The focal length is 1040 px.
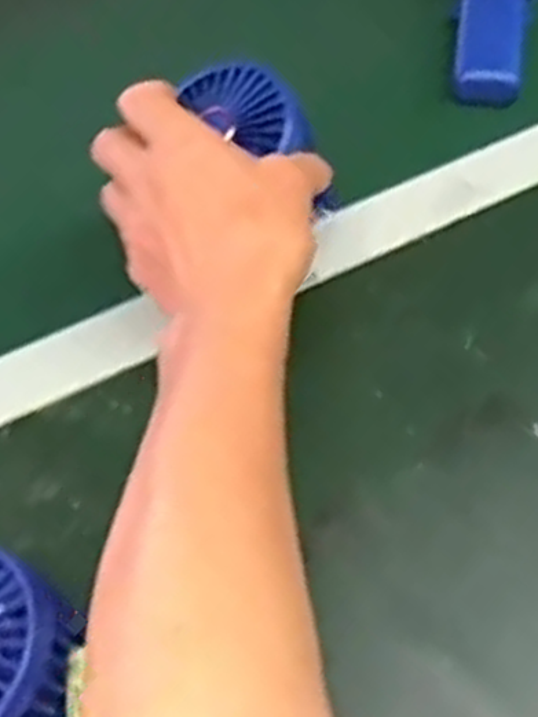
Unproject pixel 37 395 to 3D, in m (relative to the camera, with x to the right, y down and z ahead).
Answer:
(-0.121, 0.019, 0.563)

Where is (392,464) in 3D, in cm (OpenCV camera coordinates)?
(6.2, 5.3, 51.7)

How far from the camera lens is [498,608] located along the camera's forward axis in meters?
0.468

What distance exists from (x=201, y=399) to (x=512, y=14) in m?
0.420

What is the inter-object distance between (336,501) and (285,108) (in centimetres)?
19.7

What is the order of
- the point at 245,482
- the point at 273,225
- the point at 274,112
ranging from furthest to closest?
the point at 274,112
the point at 273,225
the point at 245,482

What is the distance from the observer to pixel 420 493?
0.505 meters

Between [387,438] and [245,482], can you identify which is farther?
[387,438]

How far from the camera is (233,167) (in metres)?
0.459

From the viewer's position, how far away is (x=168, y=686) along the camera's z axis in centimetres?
28.2

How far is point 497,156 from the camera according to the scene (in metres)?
0.632

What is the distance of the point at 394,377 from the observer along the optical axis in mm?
541

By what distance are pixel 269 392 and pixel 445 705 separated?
0.164 m

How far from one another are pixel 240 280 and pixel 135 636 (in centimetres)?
16.4

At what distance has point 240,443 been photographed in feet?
1.231

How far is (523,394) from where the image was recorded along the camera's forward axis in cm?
52.2

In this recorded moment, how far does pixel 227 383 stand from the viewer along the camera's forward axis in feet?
1.273

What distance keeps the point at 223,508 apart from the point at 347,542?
0.538 ft

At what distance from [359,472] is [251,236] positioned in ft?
0.473

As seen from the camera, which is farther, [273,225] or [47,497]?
[47,497]

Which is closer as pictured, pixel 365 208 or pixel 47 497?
pixel 47 497

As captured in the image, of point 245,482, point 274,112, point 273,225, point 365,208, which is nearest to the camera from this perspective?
point 245,482

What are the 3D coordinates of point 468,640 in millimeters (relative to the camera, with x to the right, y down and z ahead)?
(90, 126, 464)
